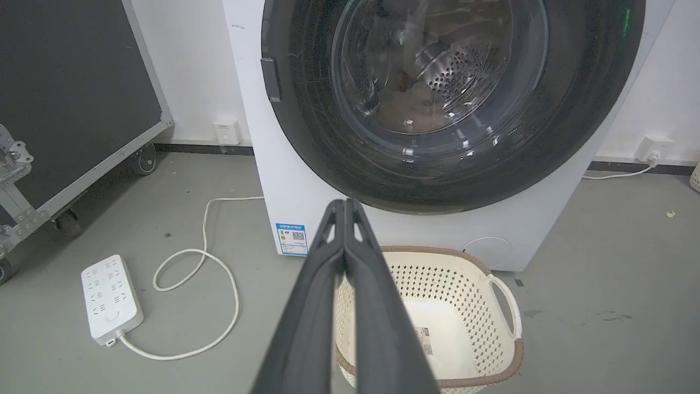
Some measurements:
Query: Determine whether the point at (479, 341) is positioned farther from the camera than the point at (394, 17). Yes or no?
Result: yes
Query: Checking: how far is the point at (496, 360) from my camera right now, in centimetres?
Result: Roughly 43.0 centimetres.
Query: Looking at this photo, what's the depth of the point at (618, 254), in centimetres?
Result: The depth is 71.7 centimetres.
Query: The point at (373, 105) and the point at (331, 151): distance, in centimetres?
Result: Just about 11.3 centimetres.
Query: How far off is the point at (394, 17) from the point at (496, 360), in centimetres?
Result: 56.6 centimetres or so.
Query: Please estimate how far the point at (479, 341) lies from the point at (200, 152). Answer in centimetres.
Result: Around 125.3 centimetres, point to point.
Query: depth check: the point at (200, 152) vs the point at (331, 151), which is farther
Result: It would be the point at (200, 152).
